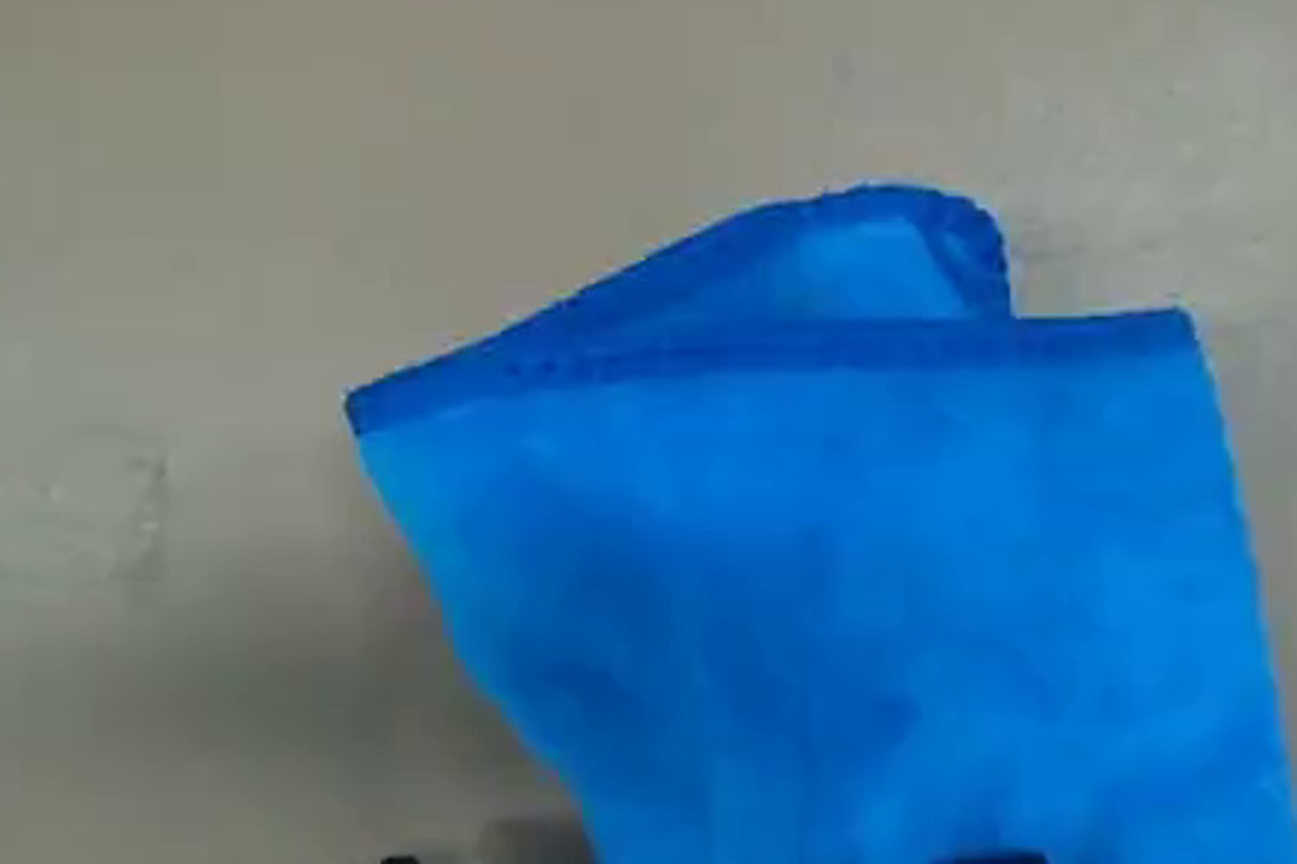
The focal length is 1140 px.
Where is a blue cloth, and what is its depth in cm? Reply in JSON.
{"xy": [856, 692], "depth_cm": 13.1}
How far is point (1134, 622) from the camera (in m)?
0.136
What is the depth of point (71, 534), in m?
0.168
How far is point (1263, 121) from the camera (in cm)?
16.7
